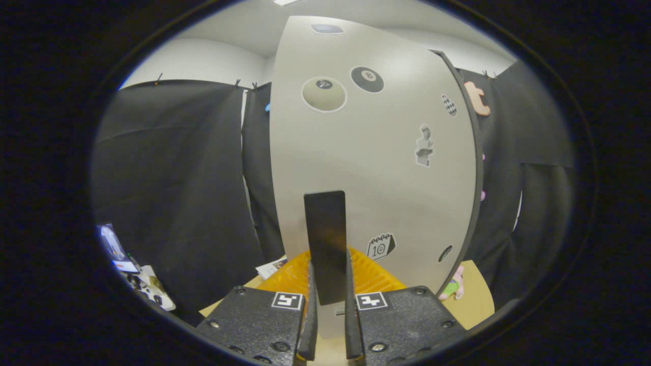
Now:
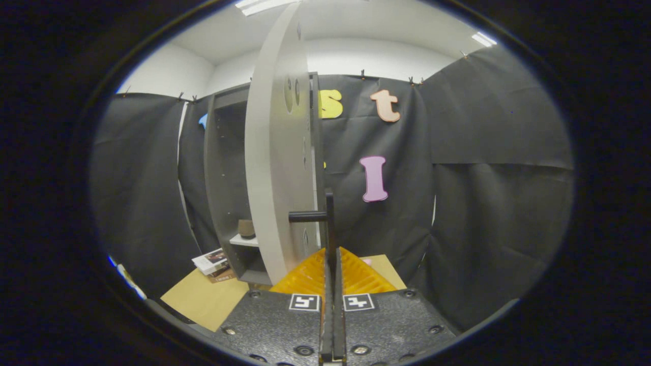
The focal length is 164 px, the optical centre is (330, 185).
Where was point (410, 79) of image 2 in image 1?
[484, 73]
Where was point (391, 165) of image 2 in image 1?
[489, 162]
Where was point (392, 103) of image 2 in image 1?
[481, 96]
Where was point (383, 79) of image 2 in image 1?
[463, 70]
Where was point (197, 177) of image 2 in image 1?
[268, 169]
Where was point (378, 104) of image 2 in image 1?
[470, 96]
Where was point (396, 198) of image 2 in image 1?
[491, 199]
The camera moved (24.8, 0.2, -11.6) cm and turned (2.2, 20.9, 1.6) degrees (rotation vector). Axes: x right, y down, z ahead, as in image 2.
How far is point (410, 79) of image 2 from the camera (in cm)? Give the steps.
In image 1: (484, 73)
Lens distortion: too large to triangulate
Depth by eye ≈ 87.0 cm
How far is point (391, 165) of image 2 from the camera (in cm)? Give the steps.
In image 1: (489, 162)
Lens distortion: too large to triangulate
Depth by eye ≈ 94.6 cm
